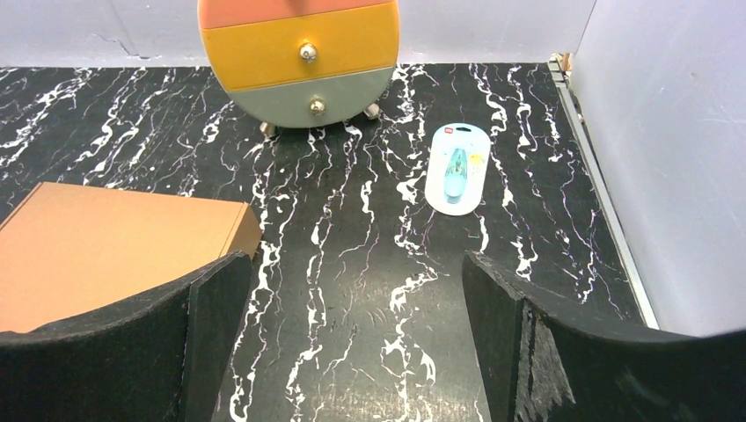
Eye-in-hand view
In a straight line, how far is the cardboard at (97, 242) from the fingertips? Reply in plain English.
Distance from the fingertips to the cardboard at (97, 242): 36.6 cm.
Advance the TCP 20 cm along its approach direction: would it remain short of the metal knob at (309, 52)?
yep
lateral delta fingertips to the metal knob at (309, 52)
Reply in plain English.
Measured left/right from the fingertips, the metal knob at (309, 52) sits 6.3 cm left.
